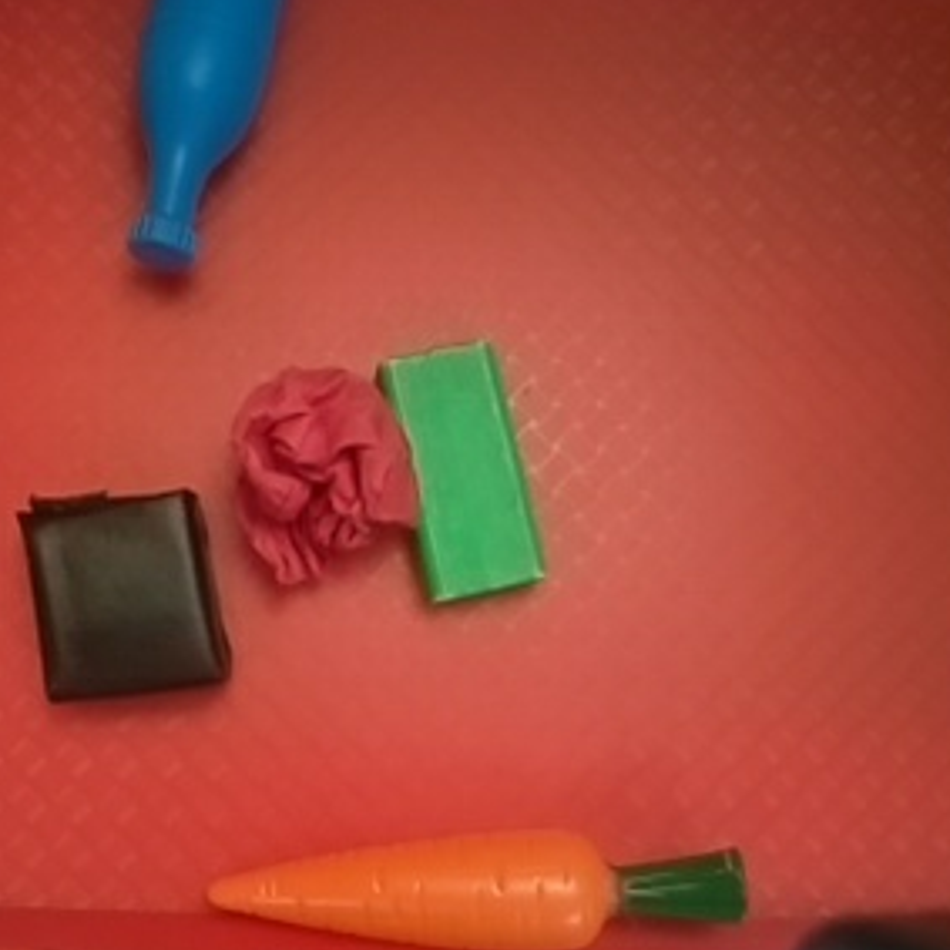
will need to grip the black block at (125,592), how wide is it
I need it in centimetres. About 4.1 cm, judging by the image.
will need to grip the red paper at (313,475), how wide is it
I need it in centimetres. About 4.0 cm, judging by the image.
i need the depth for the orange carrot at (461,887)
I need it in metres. Maybe 0.257 m.
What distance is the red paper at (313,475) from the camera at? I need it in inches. I'd say 9.7 in.
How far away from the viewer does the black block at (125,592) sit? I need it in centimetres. 25.8 cm from the camera.
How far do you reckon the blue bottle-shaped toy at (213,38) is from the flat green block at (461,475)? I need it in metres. Straight line: 0.123 m.
